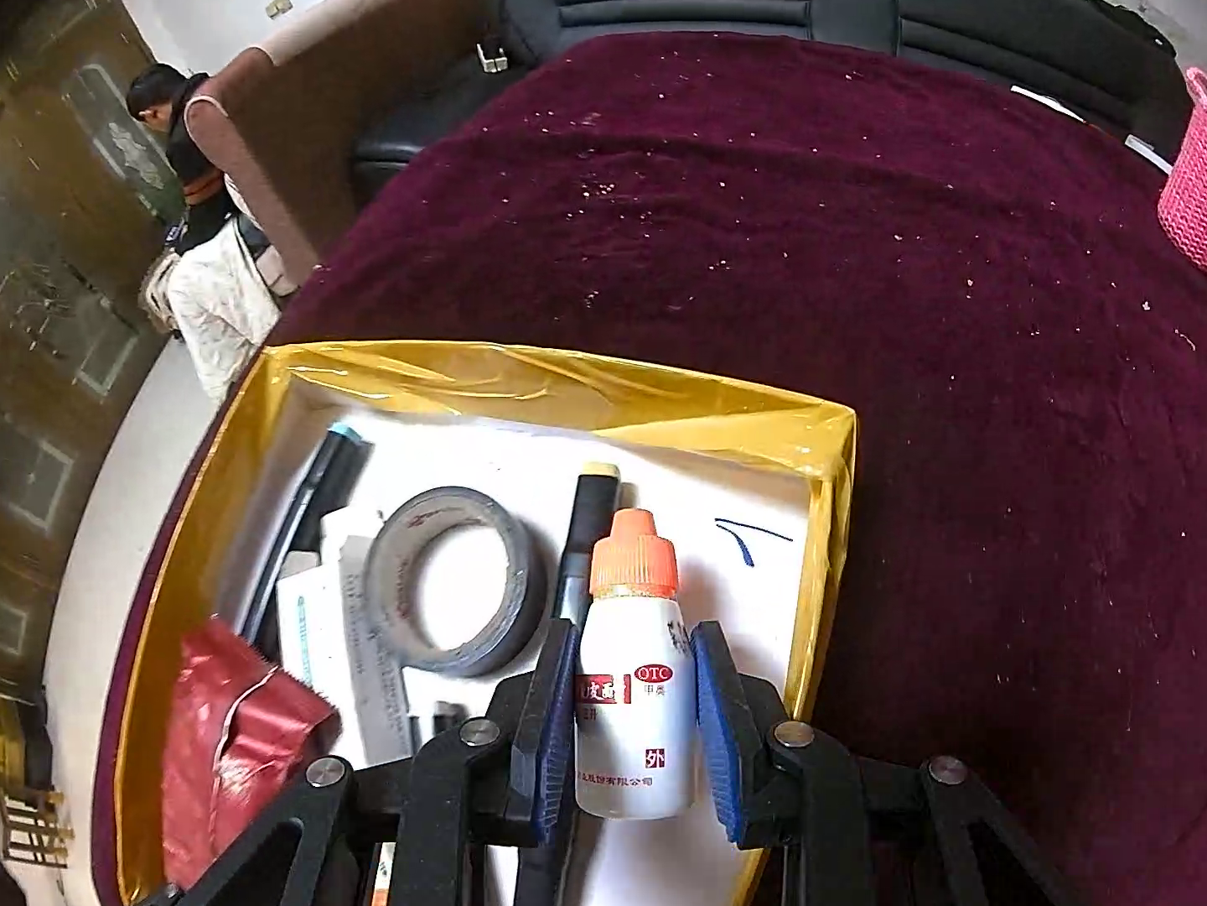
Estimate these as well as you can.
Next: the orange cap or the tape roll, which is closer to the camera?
the orange cap
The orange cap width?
19 mm
